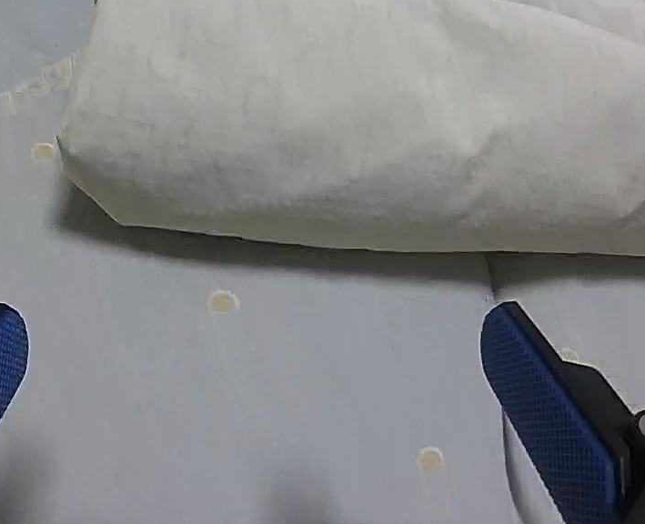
| range to the point at <53, 484> | 6.8 inches. |
| farther one between the point at <10, 504> and the point at <344, 28> | The point at <344, 28>. |
| distance camera to the point at <65, 230> | 9.1 inches. |
